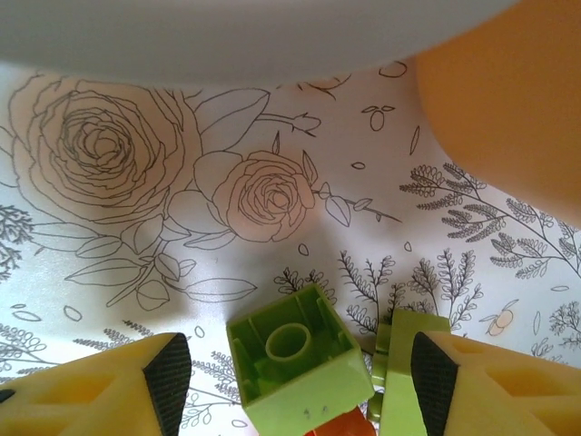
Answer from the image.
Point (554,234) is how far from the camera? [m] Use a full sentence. Measured from the camera, point (554,234) is 0.140 m away.
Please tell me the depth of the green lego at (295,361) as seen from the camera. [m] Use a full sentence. The camera's distance to the green lego at (295,361) comes out to 0.089 m.
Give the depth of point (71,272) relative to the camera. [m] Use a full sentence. Relative to the camera, point (71,272) sits at a depth of 0.090 m.
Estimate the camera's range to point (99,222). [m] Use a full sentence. From the lens, point (99,222) is about 0.088 m away.
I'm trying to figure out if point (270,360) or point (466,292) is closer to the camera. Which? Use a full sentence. From the camera's viewpoint, the closer of point (270,360) and point (466,292) is point (270,360).
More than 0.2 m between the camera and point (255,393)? no
